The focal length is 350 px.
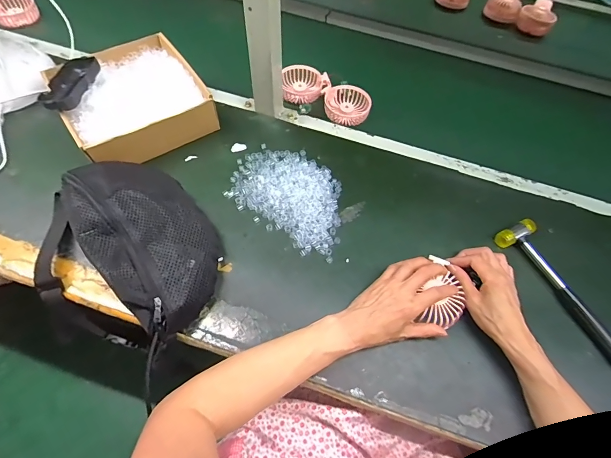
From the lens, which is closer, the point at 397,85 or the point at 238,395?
the point at 238,395

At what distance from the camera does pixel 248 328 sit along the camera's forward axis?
455mm

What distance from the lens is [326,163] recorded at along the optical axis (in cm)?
58.0

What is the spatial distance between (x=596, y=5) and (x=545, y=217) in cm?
92.4

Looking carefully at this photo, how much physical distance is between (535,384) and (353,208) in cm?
32.6

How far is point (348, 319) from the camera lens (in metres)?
0.425

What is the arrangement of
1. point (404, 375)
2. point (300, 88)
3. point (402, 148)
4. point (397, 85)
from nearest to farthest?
point (404, 375) → point (402, 148) → point (300, 88) → point (397, 85)

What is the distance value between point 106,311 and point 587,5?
4.855 ft

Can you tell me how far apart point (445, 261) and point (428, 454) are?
265mm

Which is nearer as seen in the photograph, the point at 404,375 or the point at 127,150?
the point at 404,375

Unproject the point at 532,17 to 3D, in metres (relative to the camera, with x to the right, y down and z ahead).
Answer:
(0.581, -0.541, 0.865)

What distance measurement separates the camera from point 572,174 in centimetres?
101.1

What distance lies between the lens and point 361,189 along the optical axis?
55.0cm

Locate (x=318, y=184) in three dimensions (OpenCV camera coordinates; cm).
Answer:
(2.1, -7.1, 55.0)

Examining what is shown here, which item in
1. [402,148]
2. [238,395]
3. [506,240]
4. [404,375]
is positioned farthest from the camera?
[402,148]

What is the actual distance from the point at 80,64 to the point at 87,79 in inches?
1.96

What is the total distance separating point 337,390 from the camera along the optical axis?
424 millimetres

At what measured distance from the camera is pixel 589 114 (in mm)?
799

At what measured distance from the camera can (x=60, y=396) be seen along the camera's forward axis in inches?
40.09

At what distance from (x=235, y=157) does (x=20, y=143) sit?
1.130 feet

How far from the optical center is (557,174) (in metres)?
1.044

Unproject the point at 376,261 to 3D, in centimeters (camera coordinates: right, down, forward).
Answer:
(10.5, 4.7, 50.4)
